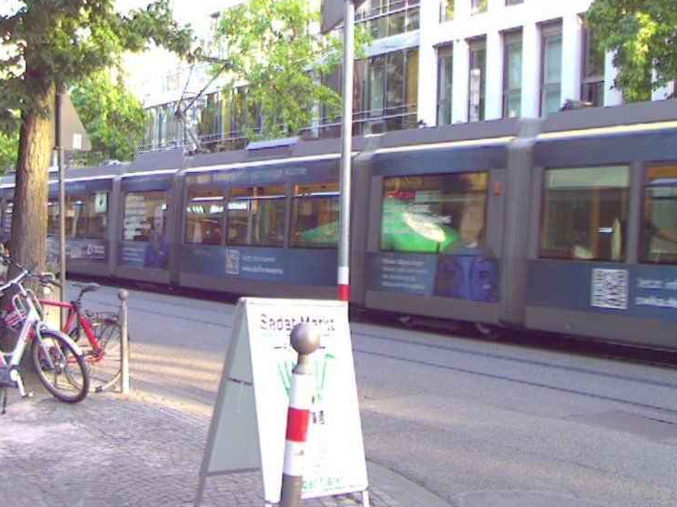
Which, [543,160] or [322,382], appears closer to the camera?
[322,382]

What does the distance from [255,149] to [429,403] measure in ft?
37.9

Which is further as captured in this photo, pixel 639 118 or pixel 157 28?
pixel 639 118

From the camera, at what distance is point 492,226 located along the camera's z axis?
14003 mm

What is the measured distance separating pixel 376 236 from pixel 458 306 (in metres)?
2.10

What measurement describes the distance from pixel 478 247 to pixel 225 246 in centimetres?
693

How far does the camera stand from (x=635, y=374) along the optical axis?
35.7ft

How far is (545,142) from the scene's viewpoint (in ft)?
44.0

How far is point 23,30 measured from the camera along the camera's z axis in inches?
288

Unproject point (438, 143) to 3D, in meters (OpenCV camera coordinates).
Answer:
(1.55, -1.70, 14.95)

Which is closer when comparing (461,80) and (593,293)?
(593,293)

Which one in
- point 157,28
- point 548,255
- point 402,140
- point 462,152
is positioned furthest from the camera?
point 402,140

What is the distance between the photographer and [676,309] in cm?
1189

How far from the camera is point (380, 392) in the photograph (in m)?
8.78

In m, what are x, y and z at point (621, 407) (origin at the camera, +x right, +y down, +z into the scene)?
(2.50, 1.33, 8.76)

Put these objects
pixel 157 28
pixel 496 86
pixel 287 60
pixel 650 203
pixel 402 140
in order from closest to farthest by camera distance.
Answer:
pixel 157 28
pixel 650 203
pixel 402 140
pixel 496 86
pixel 287 60

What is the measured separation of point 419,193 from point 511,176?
5.88ft

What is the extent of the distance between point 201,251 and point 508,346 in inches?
374

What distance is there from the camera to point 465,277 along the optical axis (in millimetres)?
14473

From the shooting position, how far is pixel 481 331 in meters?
14.4

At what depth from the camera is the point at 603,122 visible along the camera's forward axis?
42.0 feet

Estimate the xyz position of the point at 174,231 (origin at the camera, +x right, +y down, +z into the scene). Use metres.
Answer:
(-3.96, -0.51, 21.42)

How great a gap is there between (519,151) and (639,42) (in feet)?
17.6
